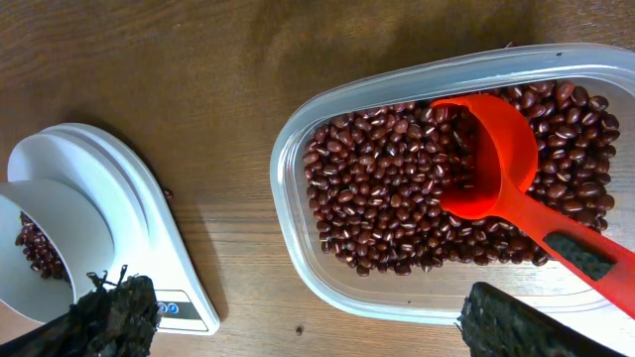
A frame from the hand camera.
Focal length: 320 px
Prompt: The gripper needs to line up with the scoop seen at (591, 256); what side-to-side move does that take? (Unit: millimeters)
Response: right: 83

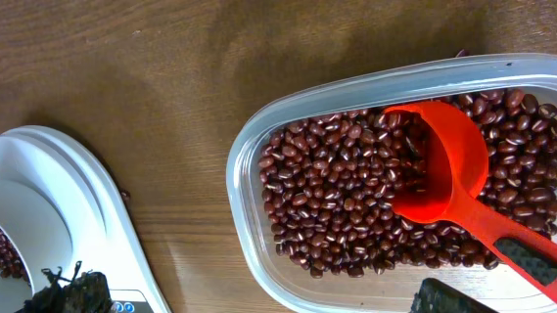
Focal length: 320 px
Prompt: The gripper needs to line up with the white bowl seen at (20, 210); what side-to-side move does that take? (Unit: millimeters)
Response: left: 178

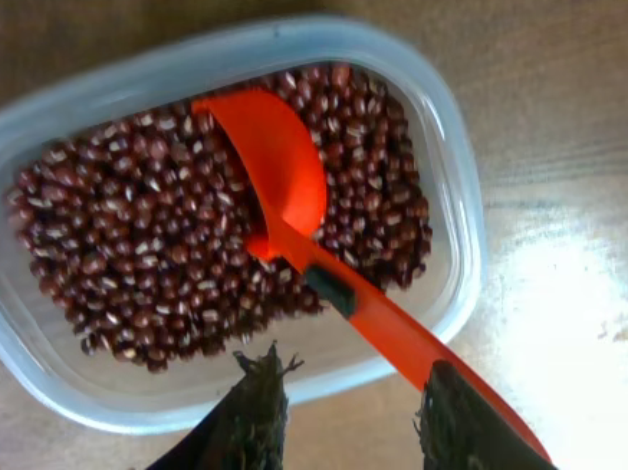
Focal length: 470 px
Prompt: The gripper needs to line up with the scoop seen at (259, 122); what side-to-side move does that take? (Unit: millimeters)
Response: left: 32

